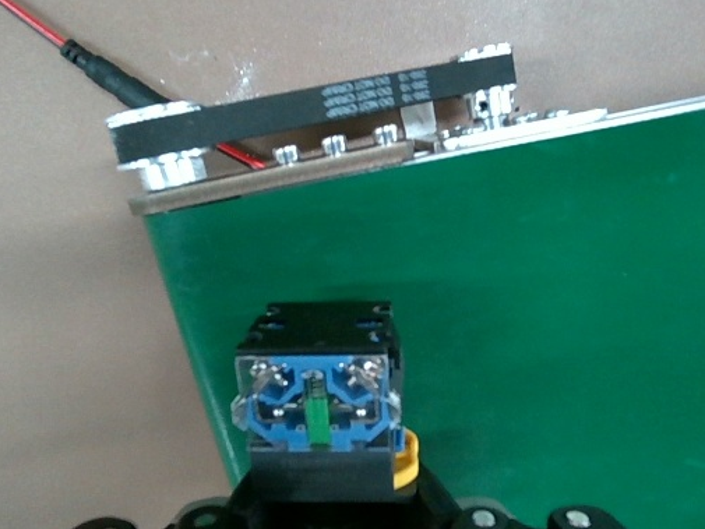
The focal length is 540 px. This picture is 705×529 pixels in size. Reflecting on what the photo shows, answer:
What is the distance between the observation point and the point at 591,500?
17.4cm

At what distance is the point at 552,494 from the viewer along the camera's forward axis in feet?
0.572

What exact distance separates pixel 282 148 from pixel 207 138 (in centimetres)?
2.1

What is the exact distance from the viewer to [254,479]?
12.2 cm

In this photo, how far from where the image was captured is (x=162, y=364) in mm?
237

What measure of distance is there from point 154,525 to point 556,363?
20.6cm

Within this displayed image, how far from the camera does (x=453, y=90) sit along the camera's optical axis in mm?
168

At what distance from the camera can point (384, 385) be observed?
113mm

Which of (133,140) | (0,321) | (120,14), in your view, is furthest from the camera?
(0,321)

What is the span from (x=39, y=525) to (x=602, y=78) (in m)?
0.317

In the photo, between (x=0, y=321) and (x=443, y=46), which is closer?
(x=443, y=46)

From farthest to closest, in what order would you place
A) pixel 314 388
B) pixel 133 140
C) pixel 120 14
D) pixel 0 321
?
1. pixel 0 321
2. pixel 120 14
3. pixel 133 140
4. pixel 314 388

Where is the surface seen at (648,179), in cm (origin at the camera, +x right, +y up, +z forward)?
(8.4, 2.4, 15.0)

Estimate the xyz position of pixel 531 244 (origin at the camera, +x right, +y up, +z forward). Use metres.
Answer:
(0.052, 0.006, 0.154)

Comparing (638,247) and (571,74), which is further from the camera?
(571,74)

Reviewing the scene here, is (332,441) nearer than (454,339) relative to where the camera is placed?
Yes

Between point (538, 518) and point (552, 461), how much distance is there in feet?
0.071

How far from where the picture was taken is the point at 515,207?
0.498 feet

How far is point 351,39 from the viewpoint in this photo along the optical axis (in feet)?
0.666

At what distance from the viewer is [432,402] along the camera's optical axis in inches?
6.57

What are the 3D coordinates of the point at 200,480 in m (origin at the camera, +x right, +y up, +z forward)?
(-0.071, -0.101, 0.253)

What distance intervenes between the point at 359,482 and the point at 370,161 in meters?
0.083

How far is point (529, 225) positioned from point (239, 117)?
87 mm
